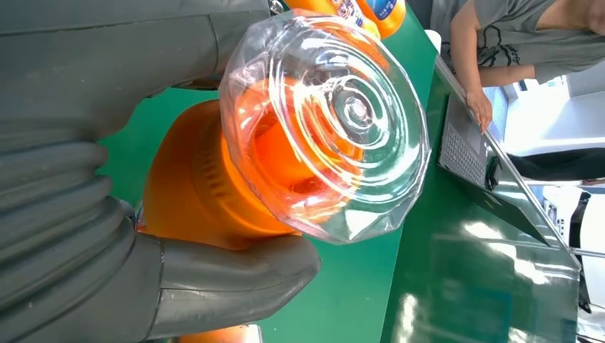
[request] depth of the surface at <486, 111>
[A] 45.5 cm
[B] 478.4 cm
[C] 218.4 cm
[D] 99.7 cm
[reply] D
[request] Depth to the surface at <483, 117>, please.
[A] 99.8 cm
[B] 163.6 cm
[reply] A
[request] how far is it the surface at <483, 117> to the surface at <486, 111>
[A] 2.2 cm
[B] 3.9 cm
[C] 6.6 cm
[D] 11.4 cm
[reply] A
